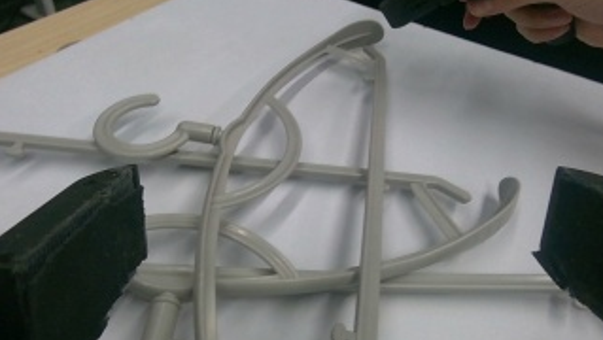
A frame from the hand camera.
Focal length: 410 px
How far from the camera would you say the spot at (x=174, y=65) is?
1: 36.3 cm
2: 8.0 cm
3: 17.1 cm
1

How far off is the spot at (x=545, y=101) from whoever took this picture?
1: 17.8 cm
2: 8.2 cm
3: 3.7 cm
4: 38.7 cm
4

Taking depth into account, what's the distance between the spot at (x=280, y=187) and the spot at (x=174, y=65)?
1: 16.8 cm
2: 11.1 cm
1

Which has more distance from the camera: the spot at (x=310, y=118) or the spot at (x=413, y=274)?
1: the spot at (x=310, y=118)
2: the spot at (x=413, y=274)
1

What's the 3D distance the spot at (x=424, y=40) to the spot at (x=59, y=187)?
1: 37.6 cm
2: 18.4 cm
1

